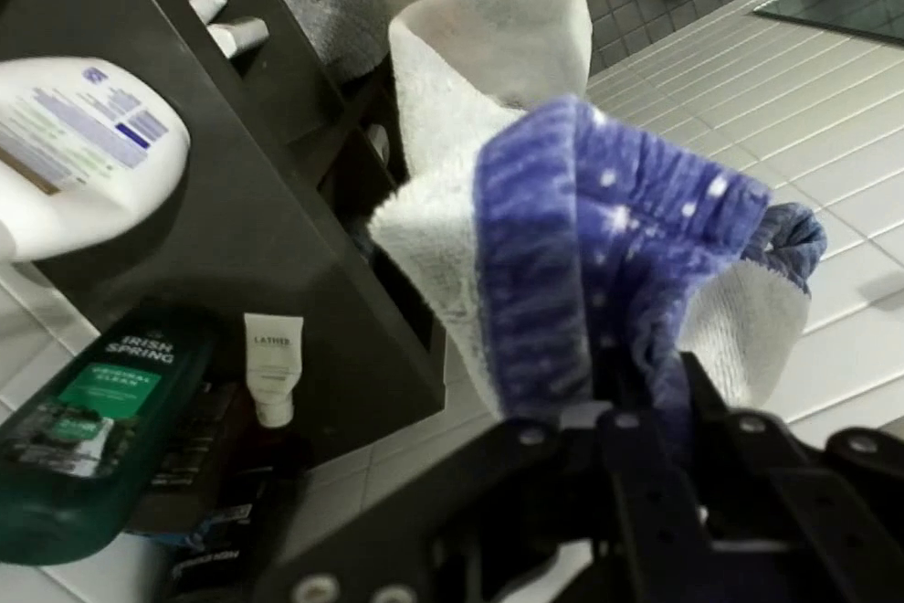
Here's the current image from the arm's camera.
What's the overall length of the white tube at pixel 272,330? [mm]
97 mm.
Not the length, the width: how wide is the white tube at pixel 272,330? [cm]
4.4 cm.
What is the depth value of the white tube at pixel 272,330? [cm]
55.2 cm.
